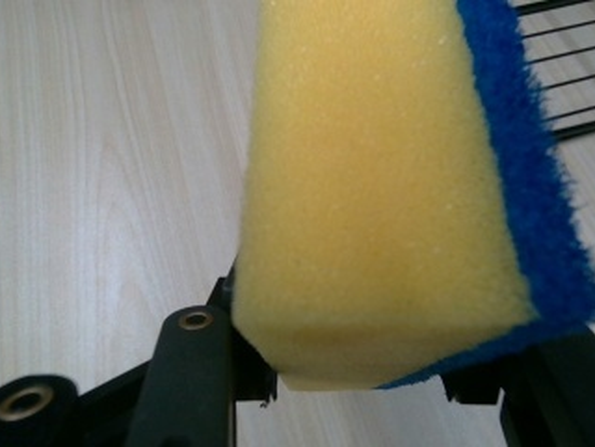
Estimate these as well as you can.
**Question:** In the actual world, the surface at <199, 30> is how far from the surface at <69, 146>?
**Answer:** 11.3 cm.

**Question:** What is the depth value of the surface at <199, 30>?
**Answer:** 26.9 cm.

**Question:** How much more depth does the surface at <149, 43> have than the surface at <512, 356>?
**Answer:** 19.6 cm.

**Question:** the depth at the surface at <132, 308>?
**Answer:** 19.2 cm.

**Question:** In the actual world, the surface at <190, 144> is how far from the surface at <132, 308>?
**Answer:** 9.4 cm.

